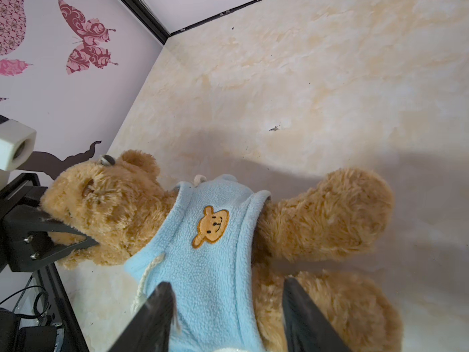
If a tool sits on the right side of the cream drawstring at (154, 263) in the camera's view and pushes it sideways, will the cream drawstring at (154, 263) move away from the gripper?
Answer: yes
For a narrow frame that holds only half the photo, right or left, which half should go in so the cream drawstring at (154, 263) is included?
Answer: left
